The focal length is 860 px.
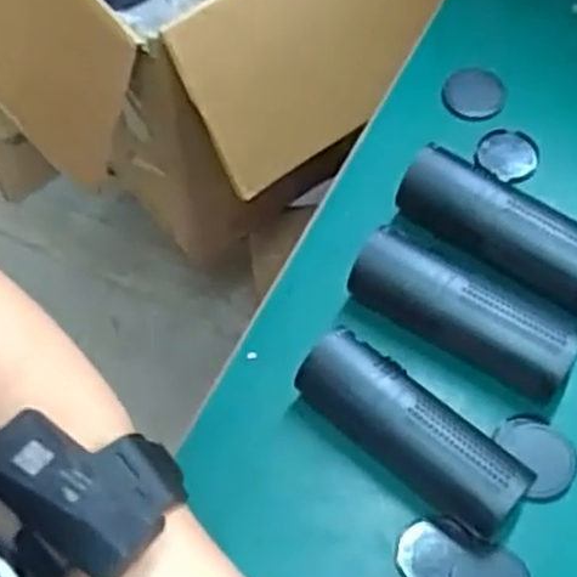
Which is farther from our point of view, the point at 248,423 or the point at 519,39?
the point at 519,39

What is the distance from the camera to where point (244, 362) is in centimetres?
62.3

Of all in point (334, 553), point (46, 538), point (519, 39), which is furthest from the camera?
point (519, 39)

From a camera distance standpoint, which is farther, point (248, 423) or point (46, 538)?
point (248, 423)

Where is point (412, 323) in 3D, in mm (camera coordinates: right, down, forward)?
(89, 27, 616)

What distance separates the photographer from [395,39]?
93.3cm

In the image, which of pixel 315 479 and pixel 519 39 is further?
pixel 519 39

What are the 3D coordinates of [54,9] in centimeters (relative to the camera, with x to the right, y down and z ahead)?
(-22.1, -26.0, 83.6)

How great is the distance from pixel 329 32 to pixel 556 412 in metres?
0.46

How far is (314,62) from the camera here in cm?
86.2

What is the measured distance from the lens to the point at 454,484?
0.53 meters

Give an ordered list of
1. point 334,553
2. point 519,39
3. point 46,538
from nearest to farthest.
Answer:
point 46,538 < point 334,553 < point 519,39

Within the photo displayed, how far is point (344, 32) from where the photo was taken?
892 mm

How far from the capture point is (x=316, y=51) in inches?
33.92

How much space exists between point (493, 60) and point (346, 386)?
0.37 metres

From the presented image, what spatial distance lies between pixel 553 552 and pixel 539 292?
0.616 feet

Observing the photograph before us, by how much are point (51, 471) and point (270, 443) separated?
0.30 meters

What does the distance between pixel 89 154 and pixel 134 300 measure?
69.9 cm

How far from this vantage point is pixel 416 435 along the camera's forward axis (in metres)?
0.54

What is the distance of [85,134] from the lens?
0.87 meters

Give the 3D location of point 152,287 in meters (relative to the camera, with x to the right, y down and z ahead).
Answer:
(-0.243, 0.001, 1.538)

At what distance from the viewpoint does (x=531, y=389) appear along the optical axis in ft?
1.96

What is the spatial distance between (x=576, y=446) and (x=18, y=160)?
1.15 meters
